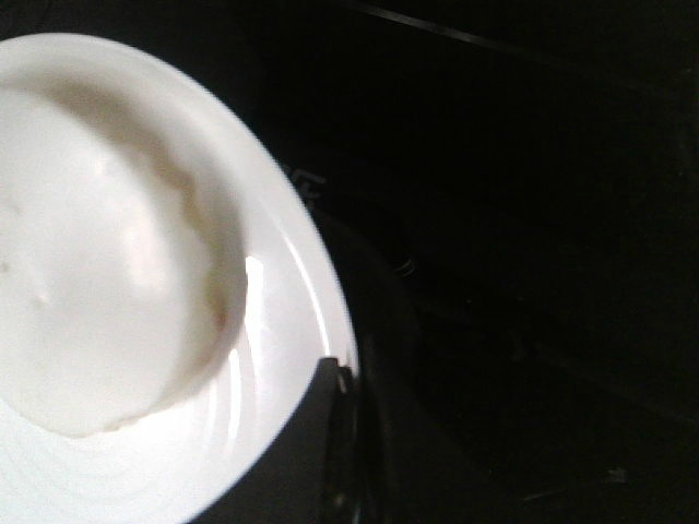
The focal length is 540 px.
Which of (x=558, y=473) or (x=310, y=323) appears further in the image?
(x=558, y=473)

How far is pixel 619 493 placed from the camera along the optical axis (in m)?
0.161

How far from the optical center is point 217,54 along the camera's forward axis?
0.218 meters

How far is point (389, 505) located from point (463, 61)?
16.6cm

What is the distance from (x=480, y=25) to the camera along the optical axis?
194mm

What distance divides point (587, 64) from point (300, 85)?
0.102 m

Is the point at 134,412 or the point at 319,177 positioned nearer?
the point at 134,412

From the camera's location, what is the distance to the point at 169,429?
5.59 inches

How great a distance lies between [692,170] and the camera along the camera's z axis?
6.64 inches

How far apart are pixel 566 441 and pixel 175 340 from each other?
12.1 centimetres

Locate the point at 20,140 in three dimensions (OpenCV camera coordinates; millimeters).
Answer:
(-84, -28, 140)

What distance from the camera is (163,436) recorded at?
14.2 centimetres

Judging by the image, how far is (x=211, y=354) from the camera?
141 mm

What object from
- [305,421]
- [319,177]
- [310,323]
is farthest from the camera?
[319,177]

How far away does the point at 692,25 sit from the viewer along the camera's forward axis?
17.8cm

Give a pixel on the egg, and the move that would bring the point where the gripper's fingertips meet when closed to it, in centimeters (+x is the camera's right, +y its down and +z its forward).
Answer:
[99,272], offset (-6.8, -2.6, 2.6)

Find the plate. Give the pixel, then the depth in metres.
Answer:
[285,360], 0.133 metres

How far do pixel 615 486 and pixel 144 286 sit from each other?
14.8cm

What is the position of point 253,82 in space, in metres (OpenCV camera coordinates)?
(-0.036, -0.066, 0.212)
